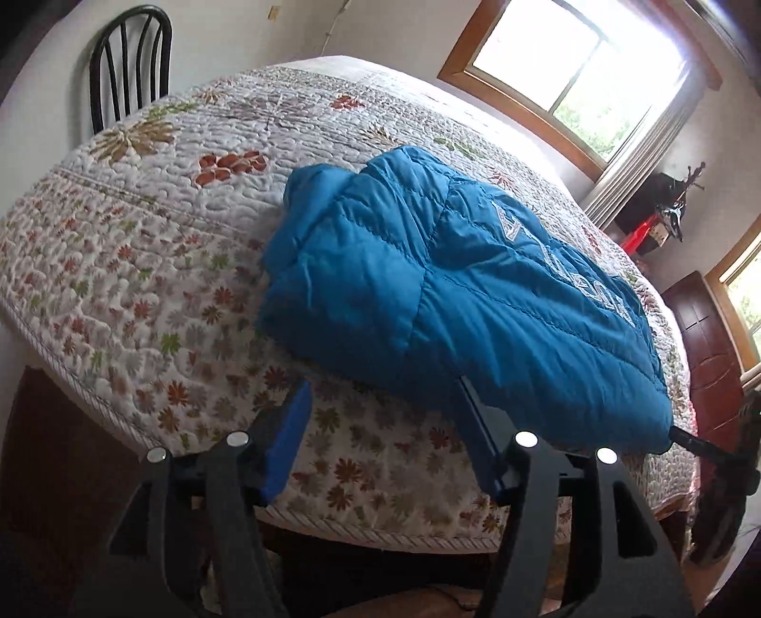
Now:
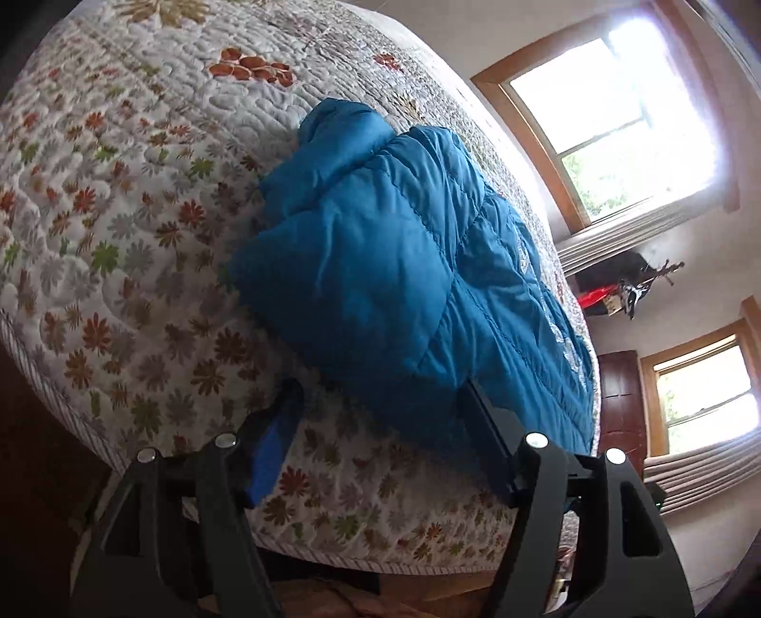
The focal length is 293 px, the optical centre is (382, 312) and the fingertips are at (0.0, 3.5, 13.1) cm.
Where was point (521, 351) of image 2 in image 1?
[519, 306]
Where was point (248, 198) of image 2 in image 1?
[262, 271]
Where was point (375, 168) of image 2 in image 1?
[334, 214]
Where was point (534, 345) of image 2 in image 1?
[533, 298]
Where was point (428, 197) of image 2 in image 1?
[382, 218]
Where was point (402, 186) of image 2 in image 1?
[357, 218]
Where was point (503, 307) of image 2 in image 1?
[489, 276]
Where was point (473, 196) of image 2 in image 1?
[433, 196]
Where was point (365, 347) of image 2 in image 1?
[360, 345]
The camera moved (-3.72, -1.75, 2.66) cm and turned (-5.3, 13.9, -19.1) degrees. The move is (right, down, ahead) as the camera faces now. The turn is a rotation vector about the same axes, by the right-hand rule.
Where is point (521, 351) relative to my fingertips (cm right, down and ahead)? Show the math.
In image 1: (519, 306)
Lens distortion: small
With the camera's turn undone = (519, 306) rotated by (5.3, -13.9, 19.1) degrees = (440, 311)
Parallax in x = 440 - 521 = -81 px
Pixels from centre = 440 - 382 = 58 px
Depth = (focal length * move right - pixels from centre * move ahead) / parallax = (293 * (-3.72) - 58 * 2.66) / (-81) = (-1089.96 - 154.28) / (-81) = -1244.24 / (-81) = 15.4 cm
Right of the camera ~ 8.1 cm
Down from the camera ~ 2.2 cm
From the fingertips = (right, down, depth) - fingertips = (8.1, 2.2, 15.4) - (0.0, 3.5, 13.1) = (8.1, -1.3, 2.3) cm
Between the fingers? no
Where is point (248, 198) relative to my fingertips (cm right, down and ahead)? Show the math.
In image 1: (262, 271)
Lens distortion: too large to triangulate
Depth by eye ~ 13.0 cm
Right of the camera ~ -6.8 cm
Down from the camera ~ -5.8 cm
From the fingertips = (right, down, depth) - fingertips = (-6.8, -5.8, 13.0) - (0.0, 3.5, 13.1) = (-6.8, -9.3, -0.1) cm
Between the fingers? no
